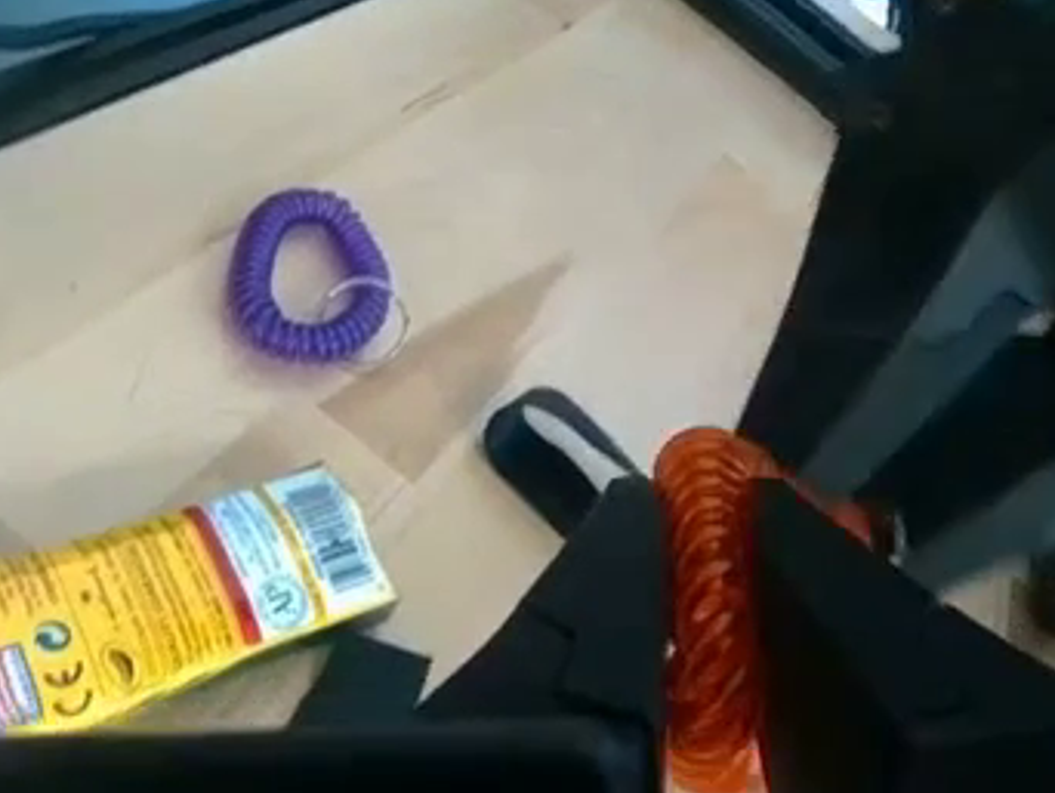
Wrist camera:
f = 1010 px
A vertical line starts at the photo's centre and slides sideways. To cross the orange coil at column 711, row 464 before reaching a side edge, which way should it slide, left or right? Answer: right
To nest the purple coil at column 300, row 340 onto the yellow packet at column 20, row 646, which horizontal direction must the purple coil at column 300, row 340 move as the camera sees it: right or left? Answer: left
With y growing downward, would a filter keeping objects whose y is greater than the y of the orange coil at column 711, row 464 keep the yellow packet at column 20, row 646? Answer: yes
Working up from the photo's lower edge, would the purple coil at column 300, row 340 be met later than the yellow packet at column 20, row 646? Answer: yes
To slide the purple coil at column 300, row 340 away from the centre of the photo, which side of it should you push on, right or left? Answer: right
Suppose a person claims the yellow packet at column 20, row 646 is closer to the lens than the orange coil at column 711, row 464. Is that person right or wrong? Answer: wrong
